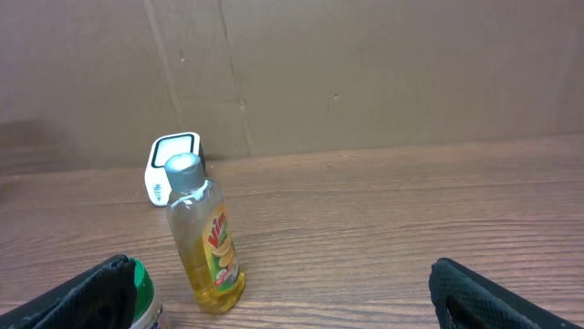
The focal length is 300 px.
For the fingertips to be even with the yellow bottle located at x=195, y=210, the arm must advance 14.7cm.
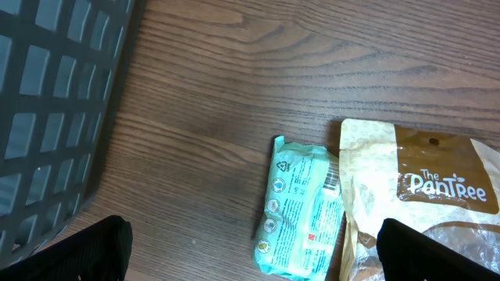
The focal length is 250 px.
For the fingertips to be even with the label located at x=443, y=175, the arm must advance 9.4cm.
